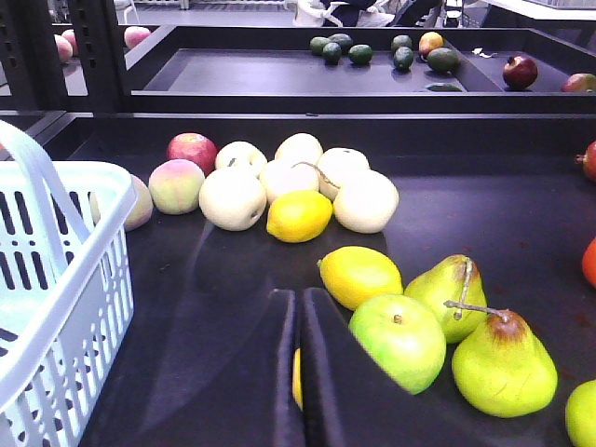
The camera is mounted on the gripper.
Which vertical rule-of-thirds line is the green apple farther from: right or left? left
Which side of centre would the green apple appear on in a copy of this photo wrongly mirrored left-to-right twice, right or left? right
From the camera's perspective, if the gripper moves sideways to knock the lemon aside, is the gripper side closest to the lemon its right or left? right
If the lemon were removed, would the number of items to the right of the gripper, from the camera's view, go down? yes
